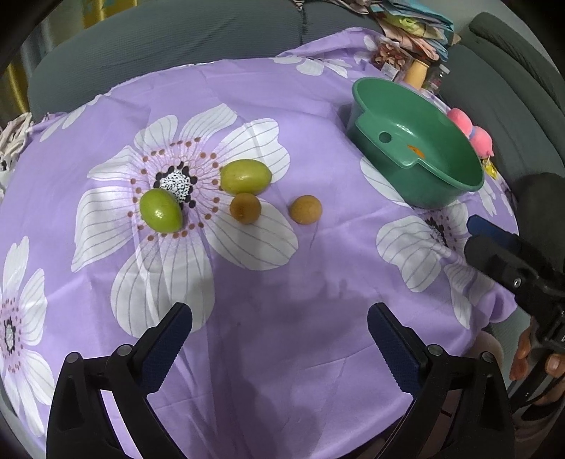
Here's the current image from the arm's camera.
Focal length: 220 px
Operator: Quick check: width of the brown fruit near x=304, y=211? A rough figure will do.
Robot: 3 centimetres
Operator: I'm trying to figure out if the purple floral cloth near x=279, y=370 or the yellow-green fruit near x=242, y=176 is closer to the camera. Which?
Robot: The purple floral cloth
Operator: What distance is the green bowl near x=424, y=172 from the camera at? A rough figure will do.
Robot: 16 centimetres
